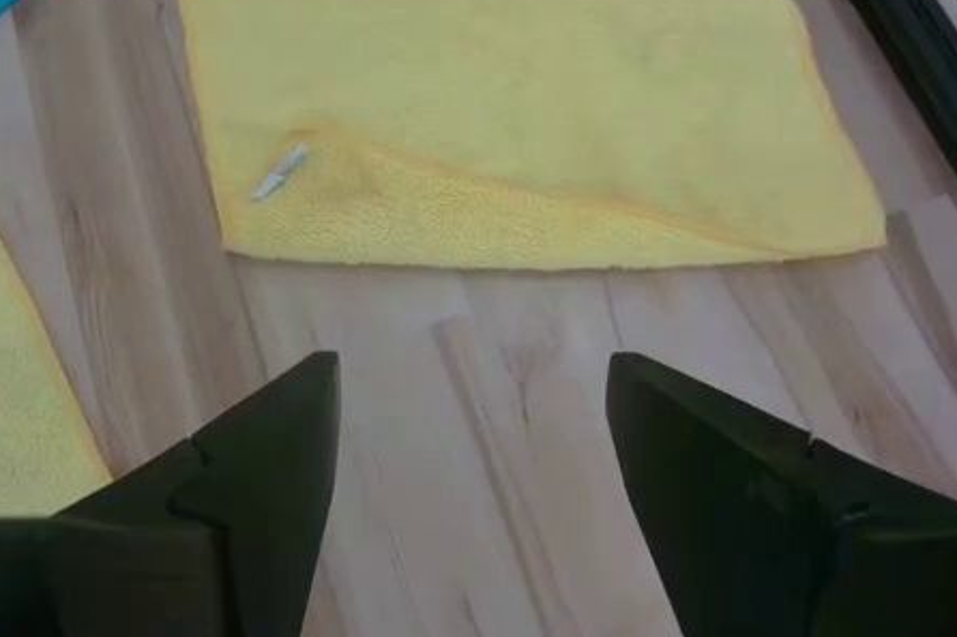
Give the pixel coordinates of a folded yellow towel. Answer: <513, 82>
